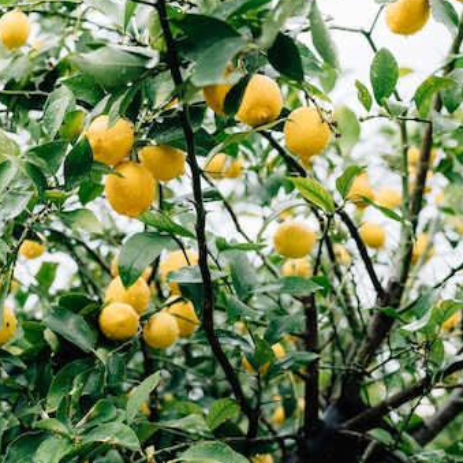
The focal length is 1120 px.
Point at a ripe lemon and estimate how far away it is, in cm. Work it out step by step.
Position in the image: (130, 189)
Opposite edges: (129, 160), (131, 216)
Size in the image = √((131 − 129)² + (216 − 160)²) = 56 px
Physical size ≈ 6.9 cm
Distance from the camera = focal length × physical size / size in the image = 1120 × 6.9 / 56 = 138.0 cm
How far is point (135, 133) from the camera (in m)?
1.407
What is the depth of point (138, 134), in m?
1.422
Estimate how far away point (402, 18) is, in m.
1.591
